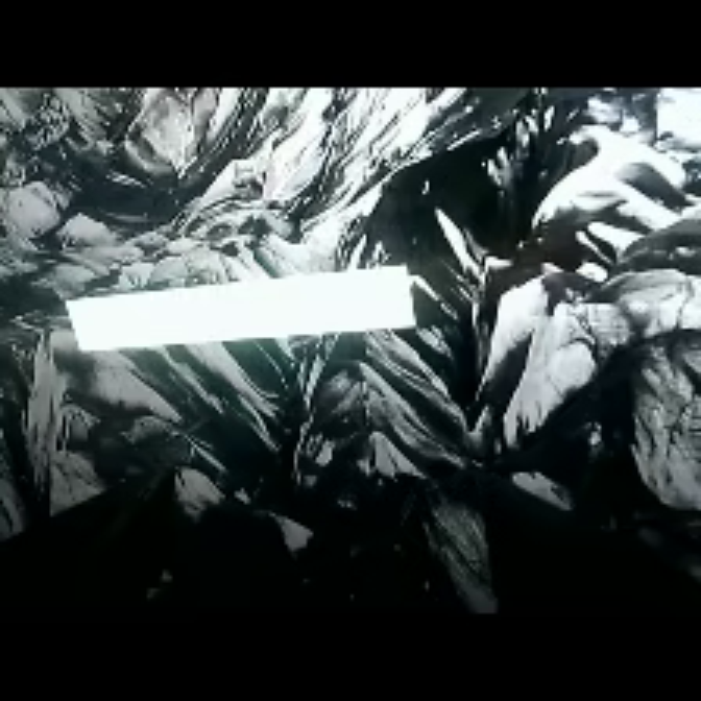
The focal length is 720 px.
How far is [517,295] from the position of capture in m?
0.305

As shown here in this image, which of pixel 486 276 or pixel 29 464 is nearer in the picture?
pixel 486 276

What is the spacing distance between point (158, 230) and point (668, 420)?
0.810 ft

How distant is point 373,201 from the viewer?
0.314 meters

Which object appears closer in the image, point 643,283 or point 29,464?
point 643,283

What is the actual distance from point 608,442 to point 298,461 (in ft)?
0.480

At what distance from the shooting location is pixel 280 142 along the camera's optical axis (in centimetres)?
31.9

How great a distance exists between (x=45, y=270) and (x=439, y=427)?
0.221 meters

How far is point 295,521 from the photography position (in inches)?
14.96

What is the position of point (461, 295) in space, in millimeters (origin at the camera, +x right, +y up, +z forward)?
(68, 41, 313)

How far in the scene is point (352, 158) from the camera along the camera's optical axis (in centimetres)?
31.1

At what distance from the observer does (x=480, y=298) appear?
1.020ft

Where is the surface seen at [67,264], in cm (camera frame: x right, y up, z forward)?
(-12.4, 6.5, 37.5)

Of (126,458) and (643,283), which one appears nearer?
(643,283)

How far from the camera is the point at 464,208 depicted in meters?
0.302

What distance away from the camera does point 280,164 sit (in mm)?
322

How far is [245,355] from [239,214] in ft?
0.225

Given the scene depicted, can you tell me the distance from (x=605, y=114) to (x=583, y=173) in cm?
2.2

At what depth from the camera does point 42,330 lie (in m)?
0.394

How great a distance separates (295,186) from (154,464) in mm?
173

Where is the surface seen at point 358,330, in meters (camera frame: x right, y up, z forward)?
(0.025, 0.027, 0.334)
